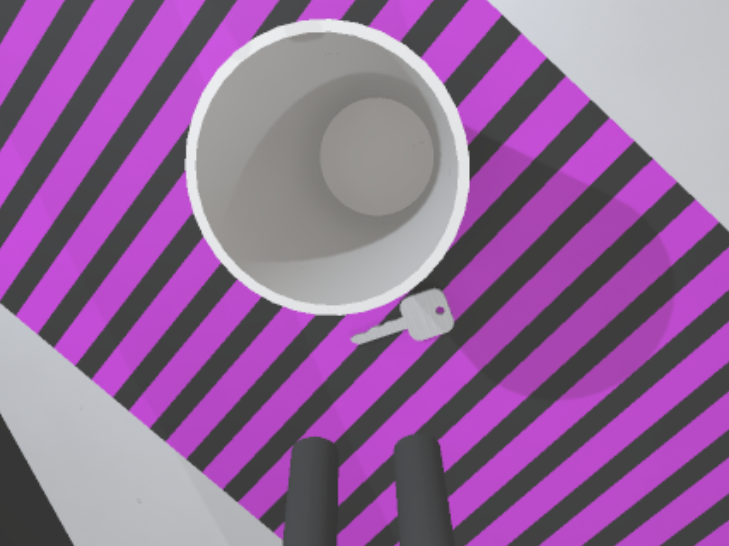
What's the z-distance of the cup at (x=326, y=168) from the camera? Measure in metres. roughly 0.287 metres
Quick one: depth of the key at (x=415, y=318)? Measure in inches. roughly 11.7 inches
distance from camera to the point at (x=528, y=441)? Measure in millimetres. roughly 304 millimetres
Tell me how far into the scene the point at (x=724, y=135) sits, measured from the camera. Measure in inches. roughly 10.4 inches
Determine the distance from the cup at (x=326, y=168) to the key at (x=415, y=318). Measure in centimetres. roughly 7.7 centimetres
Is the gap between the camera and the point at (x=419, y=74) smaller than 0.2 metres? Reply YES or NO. YES
